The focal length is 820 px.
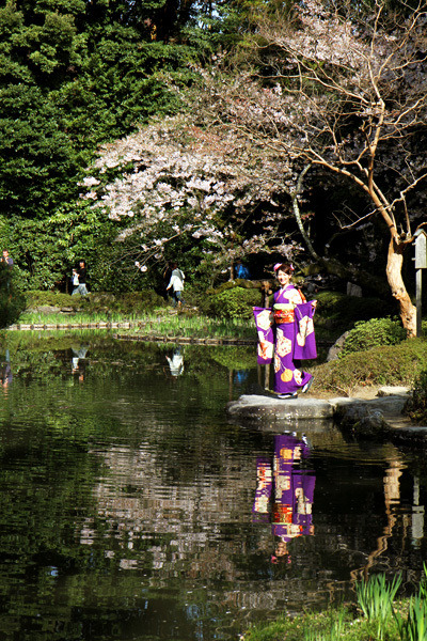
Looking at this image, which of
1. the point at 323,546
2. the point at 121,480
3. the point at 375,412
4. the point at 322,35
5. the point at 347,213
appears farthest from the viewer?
the point at 347,213

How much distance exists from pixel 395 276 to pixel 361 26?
10.1m

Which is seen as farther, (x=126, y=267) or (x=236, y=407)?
(x=126, y=267)

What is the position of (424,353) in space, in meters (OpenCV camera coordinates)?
(3.04, 0.47, 11.77)

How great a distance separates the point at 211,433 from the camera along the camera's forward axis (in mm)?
9289

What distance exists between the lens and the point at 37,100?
30.5m

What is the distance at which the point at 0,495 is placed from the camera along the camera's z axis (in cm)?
628

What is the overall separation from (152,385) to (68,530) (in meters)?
8.04

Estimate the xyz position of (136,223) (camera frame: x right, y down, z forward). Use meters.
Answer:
(-2.64, -3.29, 27.84)

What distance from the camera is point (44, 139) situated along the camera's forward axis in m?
30.3

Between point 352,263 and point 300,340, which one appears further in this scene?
point 352,263

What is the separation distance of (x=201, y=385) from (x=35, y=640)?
9.93 m

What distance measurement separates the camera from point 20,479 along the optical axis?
6848 mm

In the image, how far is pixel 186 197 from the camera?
27156 mm

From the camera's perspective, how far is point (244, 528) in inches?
217

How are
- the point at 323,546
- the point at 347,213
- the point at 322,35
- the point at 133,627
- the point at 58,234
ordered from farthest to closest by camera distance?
the point at 58,234
the point at 347,213
the point at 322,35
the point at 323,546
the point at 133,627

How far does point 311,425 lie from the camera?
32.8 ft

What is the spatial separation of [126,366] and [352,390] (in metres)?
5.54

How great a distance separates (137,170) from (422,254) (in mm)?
15935

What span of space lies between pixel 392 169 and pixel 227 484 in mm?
16374

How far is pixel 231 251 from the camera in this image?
26641 mm

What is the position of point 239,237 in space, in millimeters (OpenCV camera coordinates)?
(877, -2774, 27391)

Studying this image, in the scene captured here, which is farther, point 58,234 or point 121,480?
point 58,234
